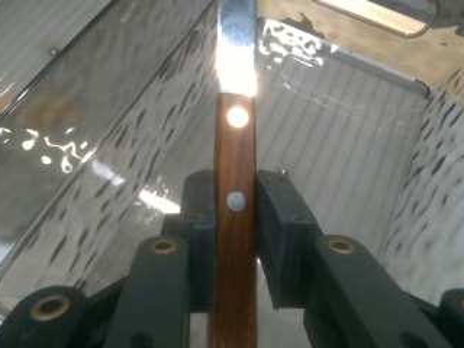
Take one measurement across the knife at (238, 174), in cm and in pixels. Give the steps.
Real size ≈ 1.1 cm
Endpoints: (215, 174), (254, 174)
Apparent size = 254 - 215 = 39 px
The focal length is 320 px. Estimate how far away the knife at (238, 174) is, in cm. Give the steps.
Depth = focal length · real size / apparent size = 320 · 1.1 / 39 = 9.0 cm
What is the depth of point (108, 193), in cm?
15.5
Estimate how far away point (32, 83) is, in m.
0.140
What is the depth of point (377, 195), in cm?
20.8
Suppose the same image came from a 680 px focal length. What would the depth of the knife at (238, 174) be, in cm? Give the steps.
Depth = focal length · real size / apparent size = 680 · 1.1 / 39 = 19.2 cm
